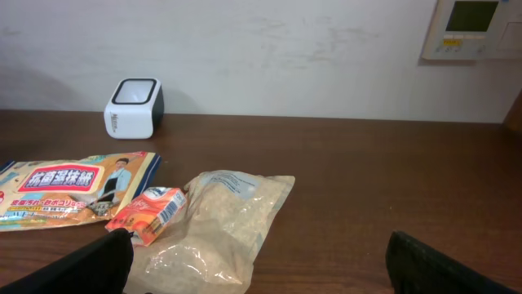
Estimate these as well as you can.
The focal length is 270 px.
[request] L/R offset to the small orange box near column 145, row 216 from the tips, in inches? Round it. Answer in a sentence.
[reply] The lateral move that lines the hand up with the small orange box near column 145, row 216 is 5 in to the left.
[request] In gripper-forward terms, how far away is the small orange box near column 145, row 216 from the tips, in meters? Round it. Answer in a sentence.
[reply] In the pointing direction, the distance still to close between the jaws and the small orange box near column 145, row 216 is 0.15 m.
